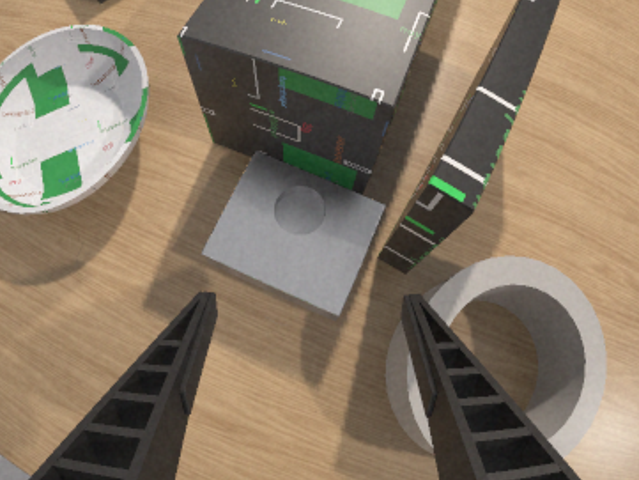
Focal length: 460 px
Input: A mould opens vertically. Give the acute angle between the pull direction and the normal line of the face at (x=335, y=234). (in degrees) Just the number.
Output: 0
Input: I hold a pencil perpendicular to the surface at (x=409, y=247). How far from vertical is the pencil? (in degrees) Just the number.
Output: 90
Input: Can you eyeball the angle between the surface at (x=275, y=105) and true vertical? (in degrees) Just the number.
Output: 0
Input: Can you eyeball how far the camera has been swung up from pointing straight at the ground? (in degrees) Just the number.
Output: 16
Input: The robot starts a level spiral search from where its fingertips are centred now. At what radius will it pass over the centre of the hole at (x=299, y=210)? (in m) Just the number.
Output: 0.06
